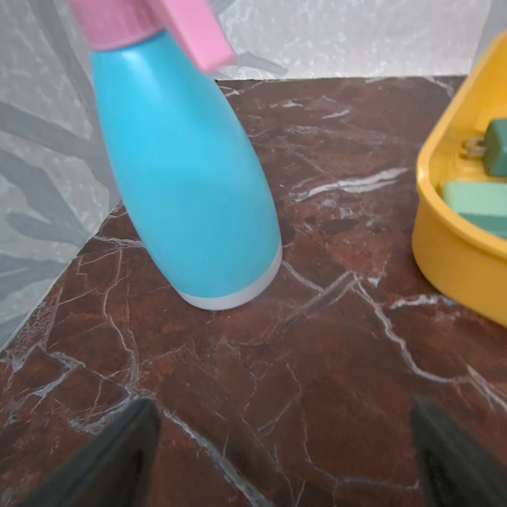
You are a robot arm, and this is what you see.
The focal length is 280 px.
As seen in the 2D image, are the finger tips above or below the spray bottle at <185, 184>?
Below.
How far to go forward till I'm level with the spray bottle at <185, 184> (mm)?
63 mm.
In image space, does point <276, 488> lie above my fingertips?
No.
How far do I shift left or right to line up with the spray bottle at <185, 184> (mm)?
43 mm to the left.
